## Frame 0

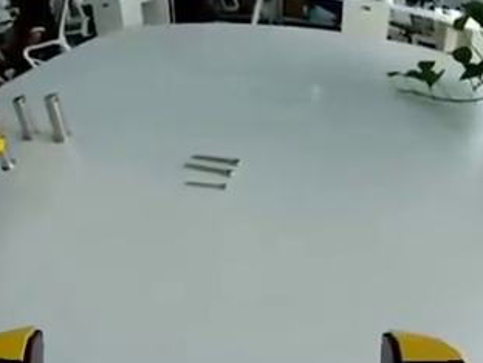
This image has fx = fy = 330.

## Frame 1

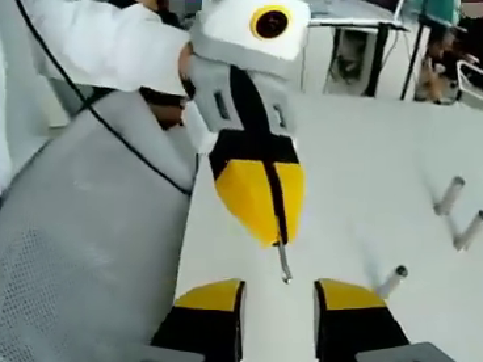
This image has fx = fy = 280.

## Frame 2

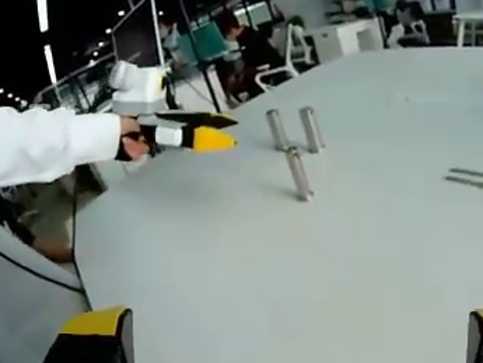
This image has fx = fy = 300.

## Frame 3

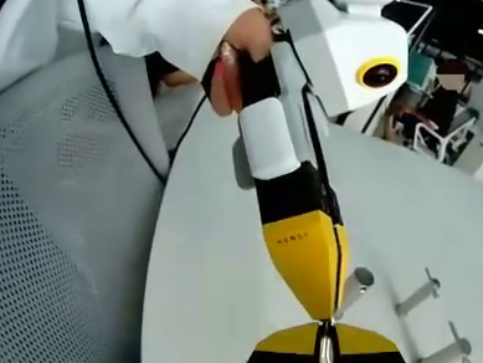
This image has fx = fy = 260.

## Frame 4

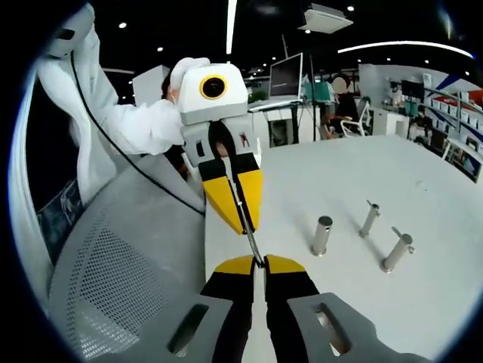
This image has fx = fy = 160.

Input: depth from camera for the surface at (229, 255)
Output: around 23.0 cm
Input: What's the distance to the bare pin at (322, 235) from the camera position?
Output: around 18.3 cm
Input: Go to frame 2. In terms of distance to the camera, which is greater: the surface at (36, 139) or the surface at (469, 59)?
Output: the surface at (469, 59)
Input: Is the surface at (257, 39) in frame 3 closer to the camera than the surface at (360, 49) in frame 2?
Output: yep
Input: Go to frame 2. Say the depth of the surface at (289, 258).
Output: around 25.8 cm
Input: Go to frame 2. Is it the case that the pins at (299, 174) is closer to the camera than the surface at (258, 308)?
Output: nope
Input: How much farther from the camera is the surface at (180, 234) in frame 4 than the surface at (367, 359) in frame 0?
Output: 8.4 cm
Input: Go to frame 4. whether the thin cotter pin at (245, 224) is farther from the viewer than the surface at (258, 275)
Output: nope
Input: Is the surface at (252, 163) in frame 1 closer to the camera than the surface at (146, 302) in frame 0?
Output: yep
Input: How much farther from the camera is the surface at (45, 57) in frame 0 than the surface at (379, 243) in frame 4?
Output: 170.9 cm
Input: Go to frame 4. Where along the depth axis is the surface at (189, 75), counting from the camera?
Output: around 11.8 cm
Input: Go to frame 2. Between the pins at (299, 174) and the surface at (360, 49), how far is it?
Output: around 385.7 cm
